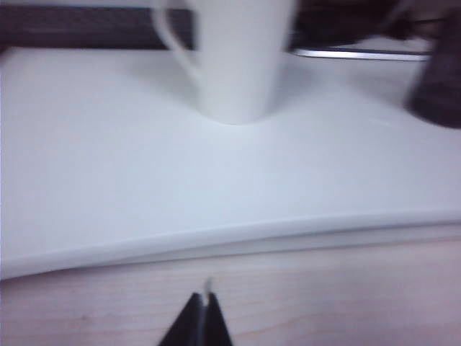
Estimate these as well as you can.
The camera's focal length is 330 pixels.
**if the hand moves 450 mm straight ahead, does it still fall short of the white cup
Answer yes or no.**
no

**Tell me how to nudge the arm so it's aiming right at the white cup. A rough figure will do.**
11 mm to the right, 51 mm up

